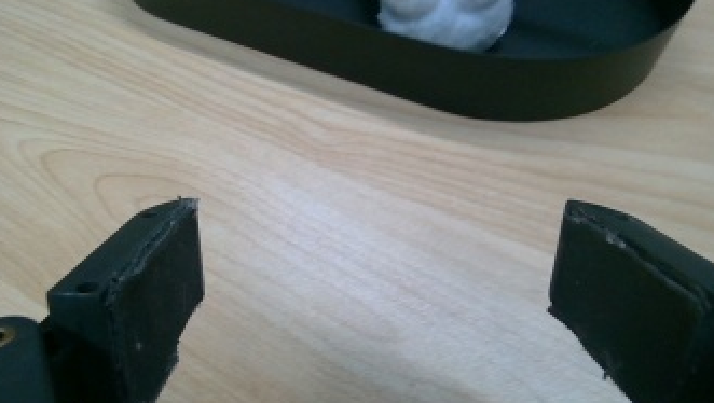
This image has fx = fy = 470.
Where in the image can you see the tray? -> (529, 85)
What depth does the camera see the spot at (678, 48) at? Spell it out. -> twenty-one centimetres
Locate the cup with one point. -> no cup in view
